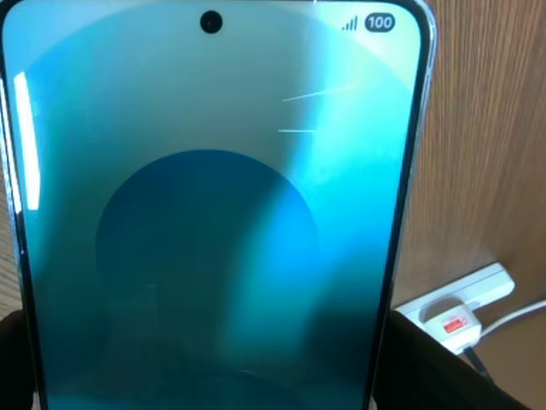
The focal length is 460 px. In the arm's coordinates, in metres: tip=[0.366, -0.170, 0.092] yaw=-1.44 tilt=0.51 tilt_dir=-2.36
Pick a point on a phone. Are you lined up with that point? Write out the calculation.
Phone: at (212, 105)
Spot straight below the gripper: (206, 335)
Error right in the image ≈ 0.007 m
Error up in the image ≈ 0.045 m
Image right, in the arm's axes = (cos(yaw), sin(yaw)) = (cos(-1.44), sin(-1.44)) = (0.130, -0.991)
Image up, in the arm's axes = (-sin(yaw), cos(yaw)) = (0.991, 0.130)
Move = error right · image right + error up · image up = 0.007 · (0.130, -0.991) + 0.045 · (0.991, 0.130) = (0.046, -0.001) m
Goal = tip + move = (0.366, -0.170) + (0.046, -0.001) = (0.412, -0.171) m
Distance to move = √(0.046² + (-0.001)²) = 0.046 m
Lined up (within 0.02 m)? 0.046 ≥ 0.02, so no
